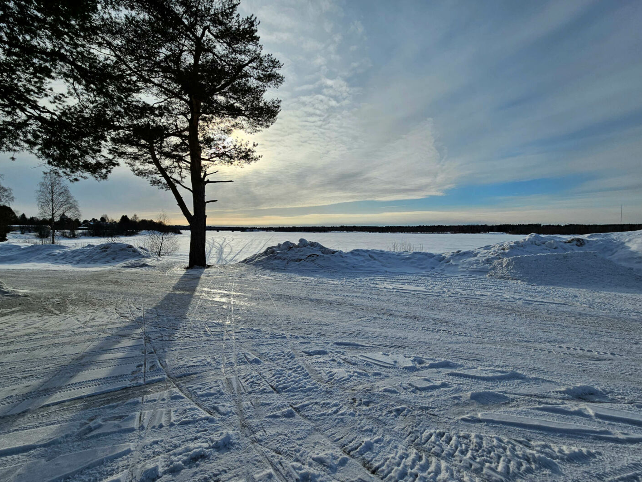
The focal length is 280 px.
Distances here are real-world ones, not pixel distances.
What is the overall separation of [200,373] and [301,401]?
1.16 metres

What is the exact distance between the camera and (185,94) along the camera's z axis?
9.47 meters

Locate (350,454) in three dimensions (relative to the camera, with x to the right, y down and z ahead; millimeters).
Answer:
(195, 1392, 1840)

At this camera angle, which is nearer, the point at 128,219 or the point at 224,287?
the point at 224,287

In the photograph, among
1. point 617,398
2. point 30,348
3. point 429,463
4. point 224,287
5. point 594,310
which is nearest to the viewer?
point 429,463

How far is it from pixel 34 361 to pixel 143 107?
467 cm

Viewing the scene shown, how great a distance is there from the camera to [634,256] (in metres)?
8.41

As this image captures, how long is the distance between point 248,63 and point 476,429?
1150 cm

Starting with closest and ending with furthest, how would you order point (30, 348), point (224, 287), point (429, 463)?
point (429, 463) → point (30, 348) → point (224, 287)

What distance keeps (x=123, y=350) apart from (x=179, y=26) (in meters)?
7.83

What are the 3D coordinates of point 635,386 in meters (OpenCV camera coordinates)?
(2.97, 1.37, 2.67)

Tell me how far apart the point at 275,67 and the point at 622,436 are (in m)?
11.8

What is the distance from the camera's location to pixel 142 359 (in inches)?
126

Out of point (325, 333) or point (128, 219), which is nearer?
point (325, 333)

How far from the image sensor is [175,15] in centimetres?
580

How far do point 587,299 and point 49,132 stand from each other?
10494 mm

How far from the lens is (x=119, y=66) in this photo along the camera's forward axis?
5345 mm

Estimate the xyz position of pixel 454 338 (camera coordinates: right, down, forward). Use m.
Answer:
(1.81, 1.32, 3.84)

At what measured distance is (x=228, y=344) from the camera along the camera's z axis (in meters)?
3.58

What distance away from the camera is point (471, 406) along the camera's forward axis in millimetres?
2359

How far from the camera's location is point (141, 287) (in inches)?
286

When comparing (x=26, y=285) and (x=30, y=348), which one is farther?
(x=26, y=285)

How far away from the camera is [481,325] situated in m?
4.35
